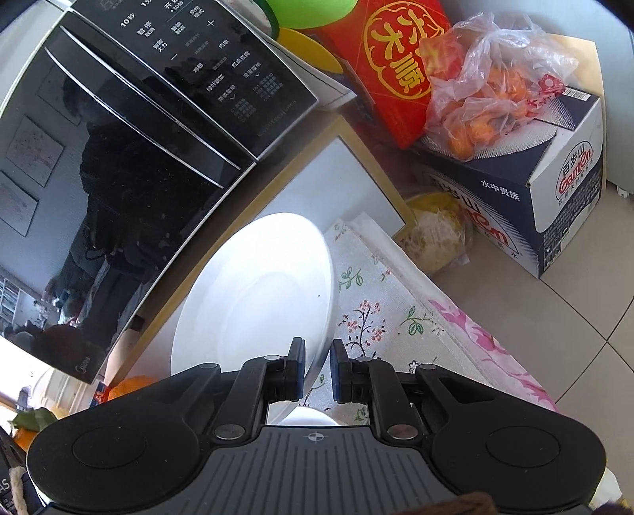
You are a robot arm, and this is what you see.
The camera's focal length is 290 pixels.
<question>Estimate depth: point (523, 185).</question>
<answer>About 27.2 cm from the camera.</answer>
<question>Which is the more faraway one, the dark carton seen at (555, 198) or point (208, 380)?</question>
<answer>the dark carton seen at (555, 198)</answer>
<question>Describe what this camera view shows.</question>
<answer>A black gripper is at a white plate over a floral cloth, with a microwave, a red bag and a box of bagged orange items around it in a tiled room.</answer>
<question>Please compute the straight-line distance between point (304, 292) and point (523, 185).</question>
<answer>28.9 cm</answer>
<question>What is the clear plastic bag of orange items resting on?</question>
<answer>It's on top of the dark blue and white cardboard box.</answer>
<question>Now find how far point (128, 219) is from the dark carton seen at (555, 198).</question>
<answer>Looks like 50.2 cm.</answer>
